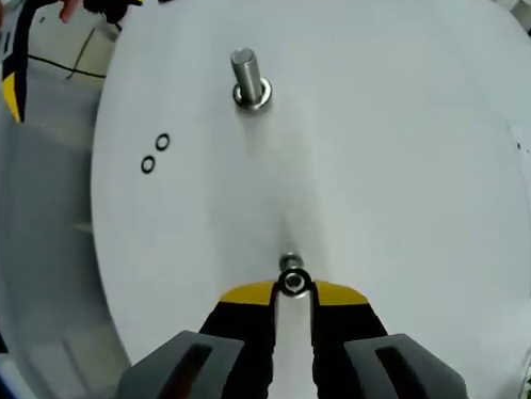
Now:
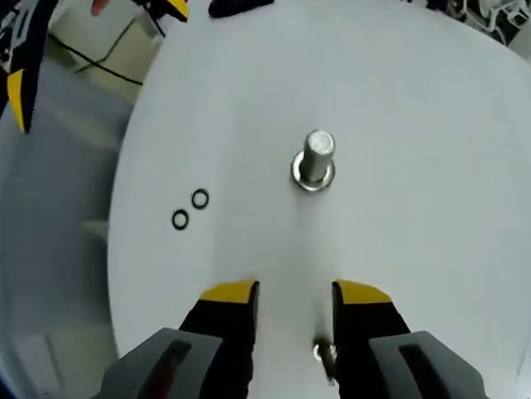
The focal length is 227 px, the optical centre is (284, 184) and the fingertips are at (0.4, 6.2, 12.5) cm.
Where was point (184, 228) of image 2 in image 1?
[152, 171]
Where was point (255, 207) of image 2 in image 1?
[209, 137]
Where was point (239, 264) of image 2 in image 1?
[203, 202]
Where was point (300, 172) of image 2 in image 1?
[241, 94]
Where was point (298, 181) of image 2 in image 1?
[240, 103]
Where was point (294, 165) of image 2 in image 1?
[236, 91]
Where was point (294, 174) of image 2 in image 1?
[236, 97]
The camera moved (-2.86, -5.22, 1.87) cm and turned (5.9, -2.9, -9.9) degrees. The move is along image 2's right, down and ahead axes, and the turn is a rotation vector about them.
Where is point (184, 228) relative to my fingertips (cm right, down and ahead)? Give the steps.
Same point in image 1: (152, 171)
Lens distortion: too large to triangulate
Depth by eye ≈ 18.4 cm
Right of the camera ≈ -8.9 cm
Down from the camera ≈ 3.9 cm
Offset = (right, down, depth) - fingertips = (-8.9, 3.9, 18.4) - (0.4, 6.2, 12.5) = (-9.3, -2.3, 5.9) cm
Would closing now pinch that exact spot? no
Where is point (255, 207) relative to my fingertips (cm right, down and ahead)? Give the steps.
Same point in image 1: (209, 137)
Lens distortion: too large to triangulate
Depth by eye ≈ 18.9 cm
Right of the camera = (x - centre x) × depth / focal length = (255 - 284) × 18.9 / 227 = -2.4 cm
Down from the camera = (y - centre y) × depth / focal length = (207 - 184) × 18.9 / 227 = 1.9 cm
Offset = (right, down, depth) - fingertips = (-2.4, 1.9, 18.9) - (0.4, 6.2, 12.5) = (-2.8, -4.3, 6.4) cm
Would closing now pinch that exact spot? no
